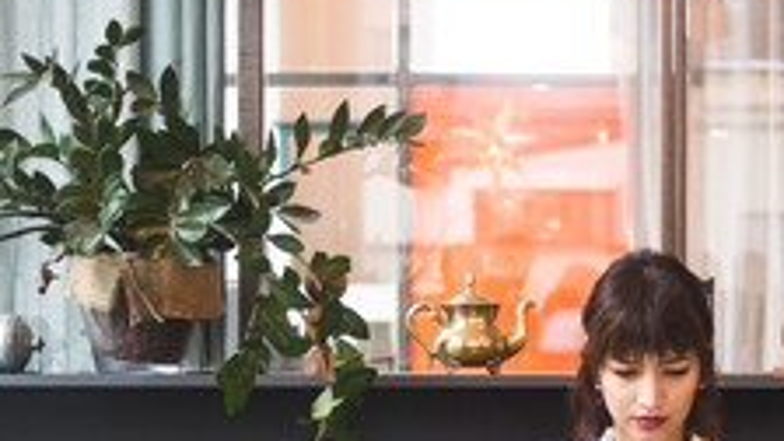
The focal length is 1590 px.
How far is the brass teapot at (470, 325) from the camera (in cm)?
271.3
